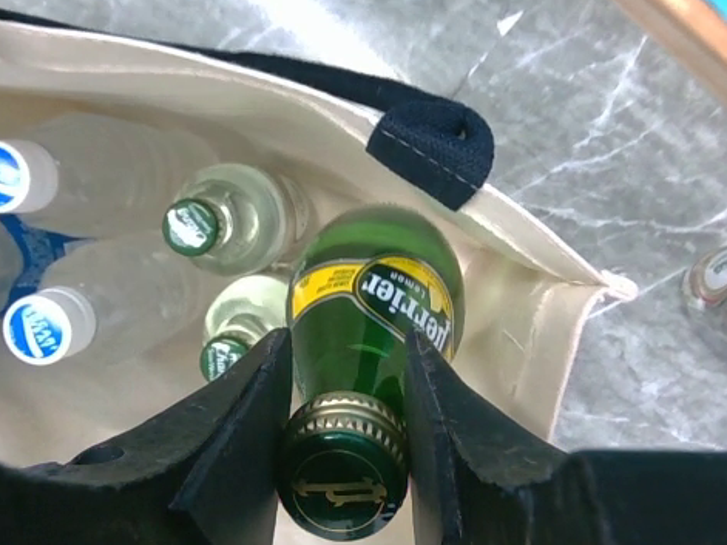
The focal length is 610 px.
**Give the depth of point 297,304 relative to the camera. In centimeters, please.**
18.5

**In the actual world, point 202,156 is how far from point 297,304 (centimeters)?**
24.5

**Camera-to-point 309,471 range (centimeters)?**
12.0

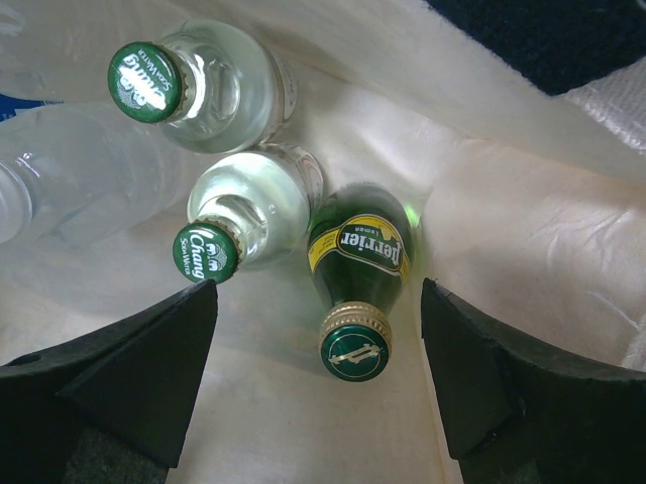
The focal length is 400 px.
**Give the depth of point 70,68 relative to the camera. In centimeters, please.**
16.8

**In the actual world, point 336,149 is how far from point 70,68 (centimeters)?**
17.8

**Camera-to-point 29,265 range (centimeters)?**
20.1

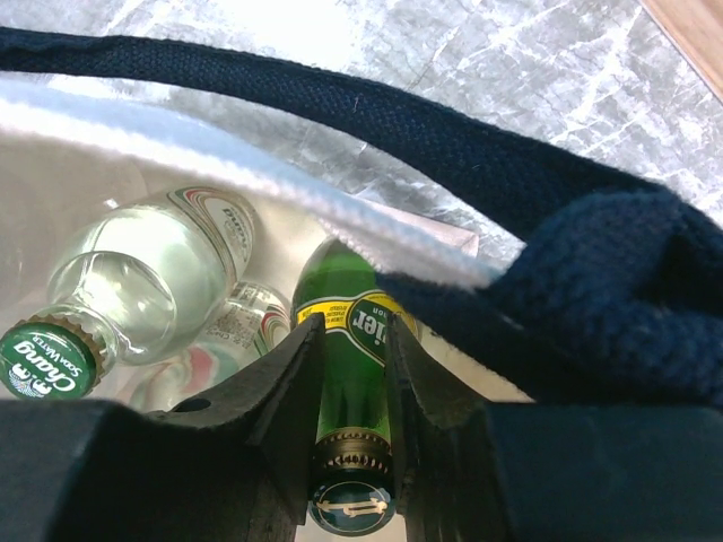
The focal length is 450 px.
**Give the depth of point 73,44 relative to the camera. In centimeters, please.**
24.2

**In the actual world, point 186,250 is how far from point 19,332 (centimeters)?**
6.7

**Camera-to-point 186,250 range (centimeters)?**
17.9

